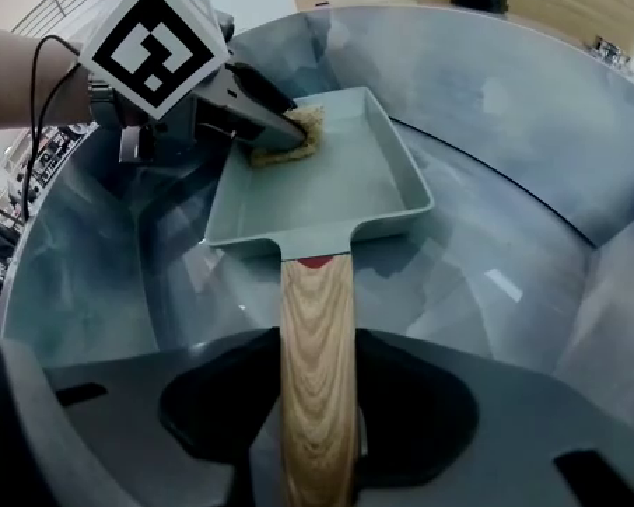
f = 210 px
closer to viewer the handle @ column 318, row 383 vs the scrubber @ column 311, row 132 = The handle
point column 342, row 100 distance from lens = 220 mm
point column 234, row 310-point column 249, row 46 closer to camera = Point column 234, row 310
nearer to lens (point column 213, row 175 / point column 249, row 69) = Point column 249, row 69
